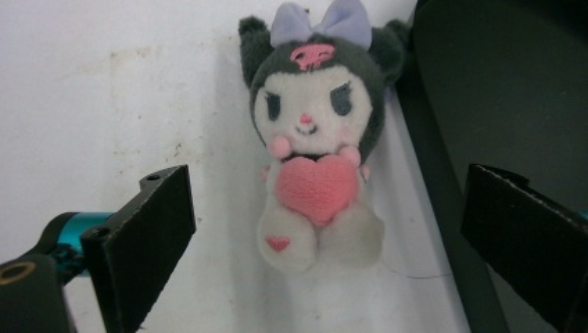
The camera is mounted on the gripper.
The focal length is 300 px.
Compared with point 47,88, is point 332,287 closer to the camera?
Yes

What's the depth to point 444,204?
About 14.6 cm

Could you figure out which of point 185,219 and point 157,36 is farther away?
Point 157,36

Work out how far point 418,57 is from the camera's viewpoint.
About 17.9 cm

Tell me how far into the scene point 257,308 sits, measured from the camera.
About 14.3 cm

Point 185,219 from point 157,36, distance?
About 14.1 cm

